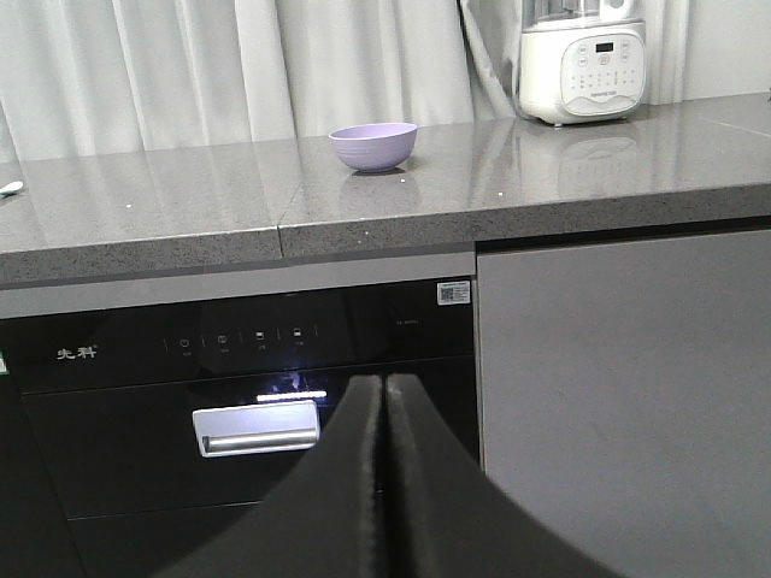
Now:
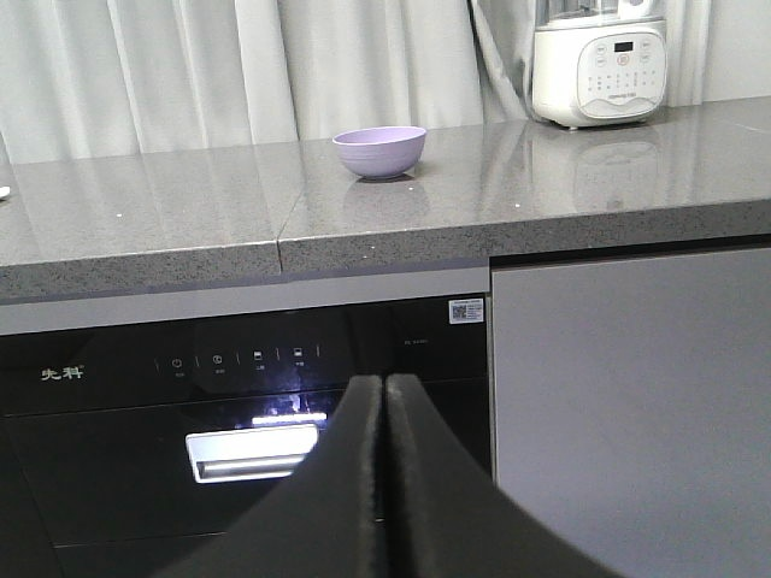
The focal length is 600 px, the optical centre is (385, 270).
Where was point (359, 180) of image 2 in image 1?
[354, 173]
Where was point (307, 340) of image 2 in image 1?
[306, 320]
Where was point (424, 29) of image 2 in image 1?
[416, 31]
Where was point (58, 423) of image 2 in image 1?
[72, 400]
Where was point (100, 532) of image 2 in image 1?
[111, 505]
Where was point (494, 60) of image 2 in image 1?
[483, 61]
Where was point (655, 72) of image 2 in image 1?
[635, 71]
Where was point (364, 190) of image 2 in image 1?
[359, 182]
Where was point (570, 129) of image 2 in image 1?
[555, 126]
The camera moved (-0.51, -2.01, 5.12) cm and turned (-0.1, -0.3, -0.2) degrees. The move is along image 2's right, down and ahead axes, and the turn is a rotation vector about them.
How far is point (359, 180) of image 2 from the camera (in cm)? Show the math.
Same point in image 1: (354, 173)
Lens distortion: small
Without the rotation = (354, 173) rotated by (0.1, 0.3, 0.2) degrees = (357, 172)
Parallax in y = 172 − 180 = -8 px, too small to triangulate
Estimated depth ≈ 85.5 cm
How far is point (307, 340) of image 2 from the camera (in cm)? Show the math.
Same point in image 1: (306, 320)
Lens distortion: small
Without the rotation = (306, 320) rotated by (0.1, 0.3, 0.2) degrees = (309, 319)
Parallax in y = 319 − 340 = -21 px
Pixels from centre = 319 − 270 = 49 px
Depth = (focal length × move down − pixels from centre × move ahead) ÷ parallax = (600 × (-2.01) − 49 × 5.12) ÷ (-21) = (-1206 − 250.88) ÷ (-21) = -1456.88 ÷ (-21) = 69.4 cm
